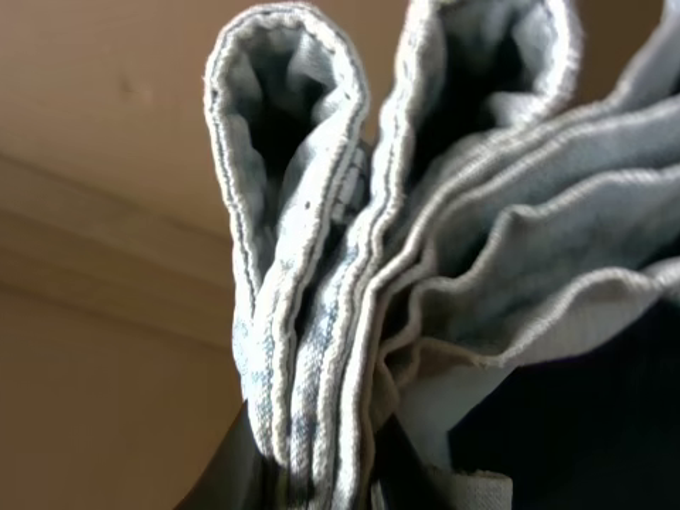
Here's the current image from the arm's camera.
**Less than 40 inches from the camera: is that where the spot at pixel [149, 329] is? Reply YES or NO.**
YES

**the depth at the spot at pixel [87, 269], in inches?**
14.5

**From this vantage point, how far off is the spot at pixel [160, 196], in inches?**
14.6

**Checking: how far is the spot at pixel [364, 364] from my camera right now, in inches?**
2.9

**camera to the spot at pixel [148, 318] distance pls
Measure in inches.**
15.5

